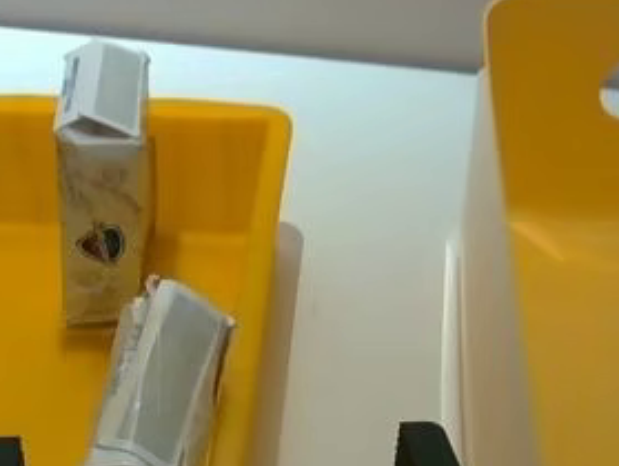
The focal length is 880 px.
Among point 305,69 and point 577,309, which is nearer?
point 577,309

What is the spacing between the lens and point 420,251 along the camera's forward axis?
0.432 meters

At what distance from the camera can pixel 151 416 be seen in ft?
0.624

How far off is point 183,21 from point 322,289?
254 millimetres

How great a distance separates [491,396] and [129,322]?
116 millimetres

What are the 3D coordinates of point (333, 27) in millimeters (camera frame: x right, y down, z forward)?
(13, -127, 569)

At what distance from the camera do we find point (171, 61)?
1.834 feet

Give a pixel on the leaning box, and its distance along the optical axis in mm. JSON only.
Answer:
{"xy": [156, 420], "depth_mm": 190}

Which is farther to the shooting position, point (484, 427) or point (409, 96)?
point (409, 96)

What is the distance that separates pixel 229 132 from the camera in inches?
15.33

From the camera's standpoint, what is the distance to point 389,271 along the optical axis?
0.420 m

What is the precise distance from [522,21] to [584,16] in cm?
2.5

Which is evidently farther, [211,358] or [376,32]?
[376,32]

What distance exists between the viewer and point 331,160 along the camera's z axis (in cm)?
48.5

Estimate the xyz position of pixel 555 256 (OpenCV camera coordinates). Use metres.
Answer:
(0.113, 0.012, 0.429)

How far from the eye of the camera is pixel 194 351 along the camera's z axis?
8.35 inches

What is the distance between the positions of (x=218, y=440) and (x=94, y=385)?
4.54 inches

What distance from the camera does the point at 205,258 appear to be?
1.352 feet
